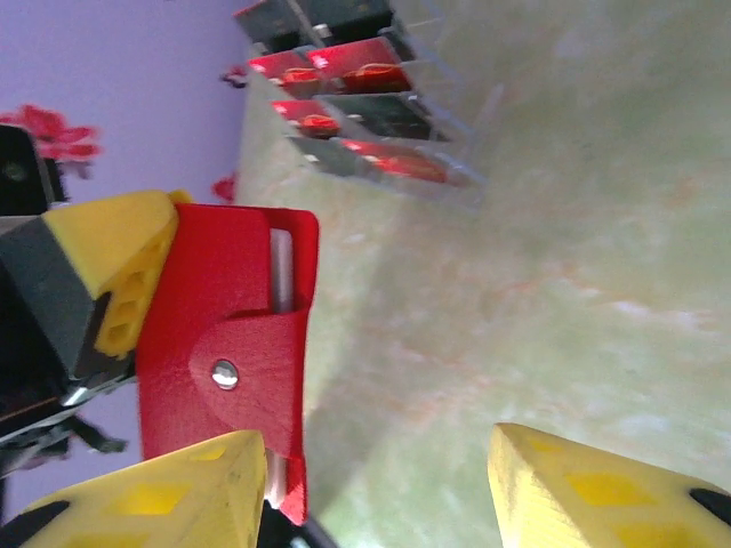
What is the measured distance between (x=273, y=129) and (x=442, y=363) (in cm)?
37.5

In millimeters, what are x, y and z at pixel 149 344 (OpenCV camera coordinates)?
(-85, 27, 171)

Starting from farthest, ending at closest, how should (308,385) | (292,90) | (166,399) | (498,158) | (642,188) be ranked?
(308,385) → (292,90) → (498,158) → (642,188) → (166,399)

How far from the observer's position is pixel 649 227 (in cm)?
21.1

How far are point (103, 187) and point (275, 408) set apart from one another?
0.605 metres

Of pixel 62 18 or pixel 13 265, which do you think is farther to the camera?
pixel 62 18

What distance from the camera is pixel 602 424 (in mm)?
223

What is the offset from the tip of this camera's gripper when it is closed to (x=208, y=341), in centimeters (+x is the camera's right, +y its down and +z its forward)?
(-5.5, -1.4, 5.6)

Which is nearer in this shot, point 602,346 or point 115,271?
point 115,271

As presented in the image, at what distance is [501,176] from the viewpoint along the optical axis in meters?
0.279

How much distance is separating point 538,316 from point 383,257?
14.6 centimetres

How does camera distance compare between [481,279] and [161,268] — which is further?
[481,279]

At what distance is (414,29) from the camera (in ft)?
0.768

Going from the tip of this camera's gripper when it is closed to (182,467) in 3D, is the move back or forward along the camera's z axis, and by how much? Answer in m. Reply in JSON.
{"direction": "back", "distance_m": 0.019}

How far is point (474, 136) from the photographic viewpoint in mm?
298

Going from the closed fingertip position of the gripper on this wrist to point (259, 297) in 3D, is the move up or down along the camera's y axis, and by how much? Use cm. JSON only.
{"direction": "up", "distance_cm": 2.9}

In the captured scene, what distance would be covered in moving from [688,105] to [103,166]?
658mm

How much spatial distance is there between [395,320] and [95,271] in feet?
0.775

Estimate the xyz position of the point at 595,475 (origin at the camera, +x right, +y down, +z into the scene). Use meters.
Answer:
(0.036, 0.032, 0.071)

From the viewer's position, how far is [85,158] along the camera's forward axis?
59.4 centimetres

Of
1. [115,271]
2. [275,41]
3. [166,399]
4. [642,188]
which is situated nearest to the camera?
[115,271]

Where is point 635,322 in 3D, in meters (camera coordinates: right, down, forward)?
(0.129, 0.023, 0.213)

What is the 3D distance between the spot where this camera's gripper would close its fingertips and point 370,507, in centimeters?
31.0

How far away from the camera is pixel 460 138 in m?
0.274

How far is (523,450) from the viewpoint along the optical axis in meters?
0.077

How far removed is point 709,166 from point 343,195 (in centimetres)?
28.5

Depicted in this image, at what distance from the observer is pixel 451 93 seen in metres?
0.309
